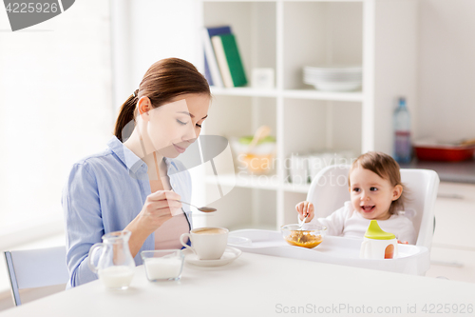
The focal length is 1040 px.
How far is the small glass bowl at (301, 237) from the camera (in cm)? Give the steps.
Endpoints: (281, 228), (325, 234)
Physical size ≈ 10.4 cm
Size in pixels = √((325 − 281)² + (234 − 228)²) = 44 px
Depth = focal length × physical size ÷ size in pixels = 1040 × 10.4 ÷ 44 = 245.8 cm
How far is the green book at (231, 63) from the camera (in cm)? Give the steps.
Endpoints: (221, 34), (237, 87)
Physical size ≈ 19.3 cm
Size in pixels = √((237 − 221)² + (87 − 34)²) = 55 px
Depth = focal length × physical size ÷ size in pixels = 1040 × 19.3 ÷ 55 = 364.9 cm
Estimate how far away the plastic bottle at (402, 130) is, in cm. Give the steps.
Endpoints: (401, 97), (402, 163)
Physical size ≈ 21.9 cm
Size in pixels = √((402 − 401)² + (163 − 97)²) = 66 px
Depth = focal length × physical size ÷ size in pixels = 1040 × 21.9 ÷ 66 = 345.1 cm
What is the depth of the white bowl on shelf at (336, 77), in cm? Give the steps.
Endpoints: (302, 78), (362, 77)
Physical size ≈ 19.3 cm
Size in pixels = √((362 − 302)² + (78 − 77)²) = 60 px
Depth = focal length × physical size ÷ size in pixels = 1040 × 19.3 ÷ 60 = 334.5 cm
